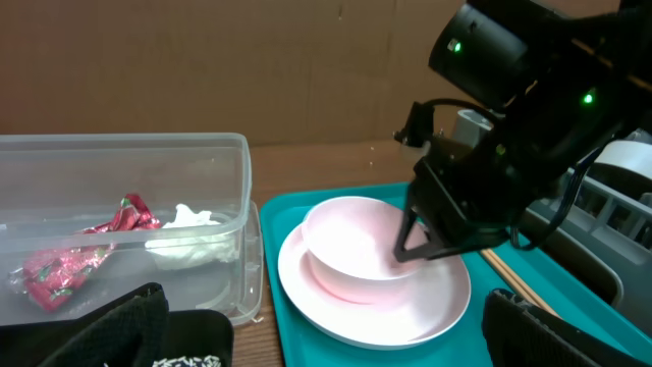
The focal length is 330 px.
Please estimate the fingertips' distance from the white tissue.
a) 3 in b) 30 in c) 14 in d) 7 in
d
How much do the fingers need to go left or right to get in line with the red wrapper @ column 57, row 269?
a) 8 in to the left b) 8 in to the right
a
In the approach direction, what's the distance between the fingertips and the red wrapper @ column 57, row 269?
a) 5 in b) 9 in
a
